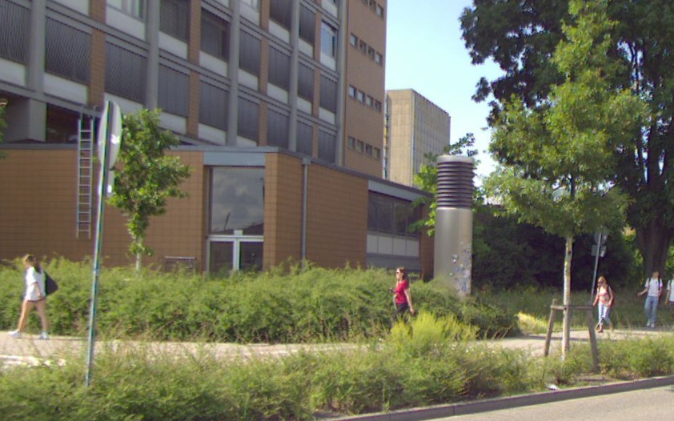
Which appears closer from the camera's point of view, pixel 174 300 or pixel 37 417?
pixel 37 417

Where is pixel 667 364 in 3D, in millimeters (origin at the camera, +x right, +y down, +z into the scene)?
(5810, 2582, 13274)

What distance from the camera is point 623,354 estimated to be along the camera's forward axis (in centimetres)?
1331

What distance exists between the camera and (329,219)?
27.6 m

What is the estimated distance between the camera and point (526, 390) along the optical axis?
10504mm

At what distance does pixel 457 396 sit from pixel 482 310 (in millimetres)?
9324

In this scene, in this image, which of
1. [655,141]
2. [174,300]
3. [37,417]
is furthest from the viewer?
[655,141]

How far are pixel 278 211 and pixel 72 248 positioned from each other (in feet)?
23.6

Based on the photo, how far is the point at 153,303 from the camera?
1686cm

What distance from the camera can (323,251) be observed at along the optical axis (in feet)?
89.4

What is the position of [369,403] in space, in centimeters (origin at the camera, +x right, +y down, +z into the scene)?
(39, 217, 912)

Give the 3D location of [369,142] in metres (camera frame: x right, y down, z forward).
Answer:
(2.63, -5.03, 61.88)

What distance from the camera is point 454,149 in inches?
938

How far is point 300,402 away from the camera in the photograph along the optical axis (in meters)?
8.49

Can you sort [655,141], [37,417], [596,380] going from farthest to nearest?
[655,141] > [596,380] > [37,417]

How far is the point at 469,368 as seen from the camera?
396 inches

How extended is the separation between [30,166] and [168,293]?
12622mm

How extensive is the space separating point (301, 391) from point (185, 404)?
1622 mm

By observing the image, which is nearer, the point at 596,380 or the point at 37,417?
the point at 37,417

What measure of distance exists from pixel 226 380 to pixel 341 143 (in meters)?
49.0

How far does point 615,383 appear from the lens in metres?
11.4

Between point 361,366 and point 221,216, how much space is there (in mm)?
18055

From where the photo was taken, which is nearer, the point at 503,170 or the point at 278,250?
the point at 503,170
